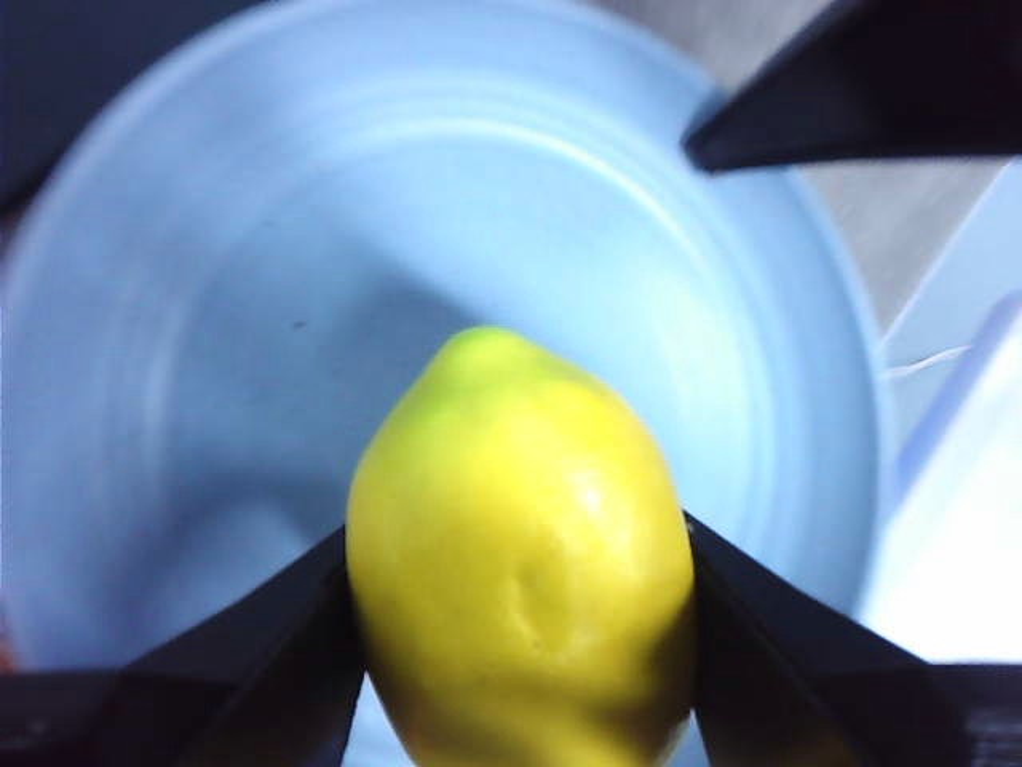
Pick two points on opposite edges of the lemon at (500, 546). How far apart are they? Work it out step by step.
Real size ≈ 5.1 cm
Edge pixels: (345, 546), (690, 546)
Size in the image = 690 − 345 = 345 px
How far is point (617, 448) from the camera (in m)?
0.10
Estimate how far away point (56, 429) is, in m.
0.15
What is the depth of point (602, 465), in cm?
10.0
